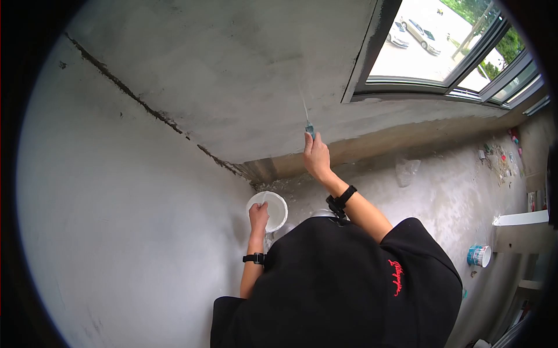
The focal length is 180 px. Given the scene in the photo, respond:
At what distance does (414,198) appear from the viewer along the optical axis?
153.9 cm

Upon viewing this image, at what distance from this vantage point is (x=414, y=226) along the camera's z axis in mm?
299

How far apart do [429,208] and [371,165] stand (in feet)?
2.858

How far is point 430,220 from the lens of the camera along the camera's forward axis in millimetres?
1489

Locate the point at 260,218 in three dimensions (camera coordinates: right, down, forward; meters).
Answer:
(-0.092, 0.112, 0.568)

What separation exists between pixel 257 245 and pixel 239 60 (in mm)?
504

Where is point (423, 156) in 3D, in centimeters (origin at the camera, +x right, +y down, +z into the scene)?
(156.1, -32.4, 161.8)

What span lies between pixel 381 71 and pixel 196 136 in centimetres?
82.4

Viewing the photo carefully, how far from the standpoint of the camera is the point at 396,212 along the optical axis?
4.853ft

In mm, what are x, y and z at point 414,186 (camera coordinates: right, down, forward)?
(1337, 25, 1555)

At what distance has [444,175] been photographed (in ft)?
5.125

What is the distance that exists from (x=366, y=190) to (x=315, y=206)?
19.09 inches

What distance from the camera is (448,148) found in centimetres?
156.3

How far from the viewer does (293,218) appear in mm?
1541

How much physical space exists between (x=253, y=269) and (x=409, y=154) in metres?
1.805

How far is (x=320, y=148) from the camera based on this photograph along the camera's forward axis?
0.476 meters

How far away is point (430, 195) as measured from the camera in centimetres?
151.9

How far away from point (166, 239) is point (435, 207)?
2283mm
